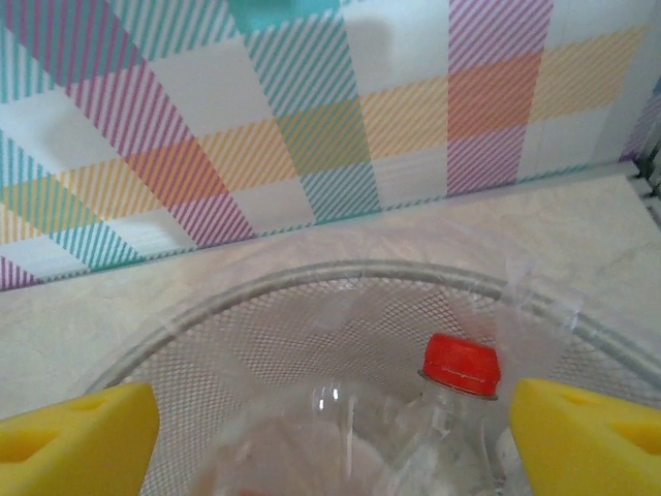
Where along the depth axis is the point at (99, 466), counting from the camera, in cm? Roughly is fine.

It's 7 cm away.

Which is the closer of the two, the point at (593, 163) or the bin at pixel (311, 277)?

That's the bin at pixel (311, 277).

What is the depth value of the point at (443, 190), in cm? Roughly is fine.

Close to 52 cm.

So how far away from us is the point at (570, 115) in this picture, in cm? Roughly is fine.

About 44 cm.

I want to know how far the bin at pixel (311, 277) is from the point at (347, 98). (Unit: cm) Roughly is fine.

Looks like 28 cm.

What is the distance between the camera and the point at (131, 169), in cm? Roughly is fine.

45 cm.

